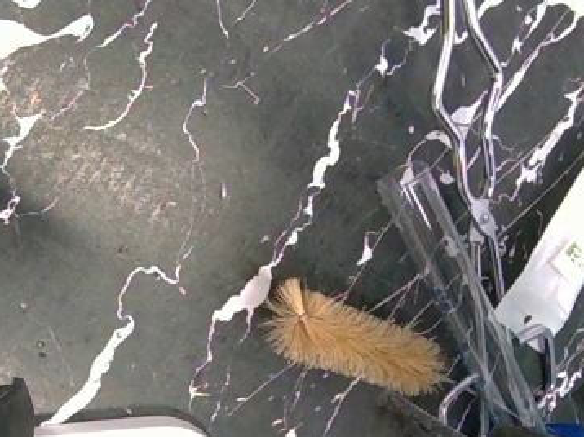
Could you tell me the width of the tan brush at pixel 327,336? Best guess: 2.6 cm.
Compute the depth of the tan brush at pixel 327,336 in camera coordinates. The camera is 25.4 cm from the tan brush at pixel 327,336.
